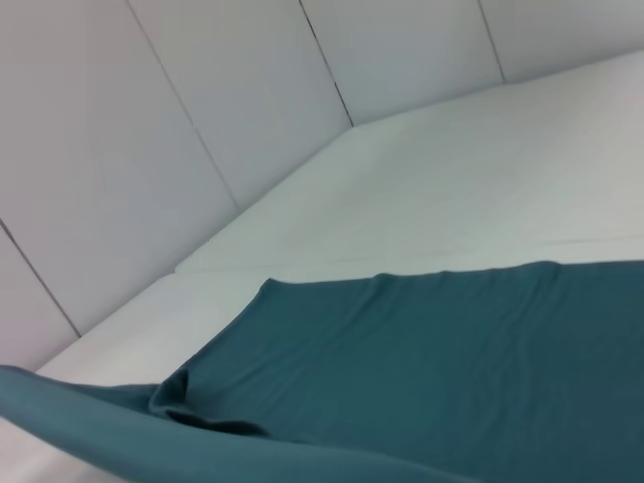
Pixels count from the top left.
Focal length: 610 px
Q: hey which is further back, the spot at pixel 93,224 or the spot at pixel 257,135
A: spot at pixel 257,135
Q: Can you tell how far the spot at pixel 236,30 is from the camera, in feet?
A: 4.0
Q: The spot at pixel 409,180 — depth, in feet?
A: 3.0
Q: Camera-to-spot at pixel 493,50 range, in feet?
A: 3.7
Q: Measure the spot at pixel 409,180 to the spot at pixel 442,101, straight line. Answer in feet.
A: 1.3
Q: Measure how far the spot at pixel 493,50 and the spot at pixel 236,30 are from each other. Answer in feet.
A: 1.6
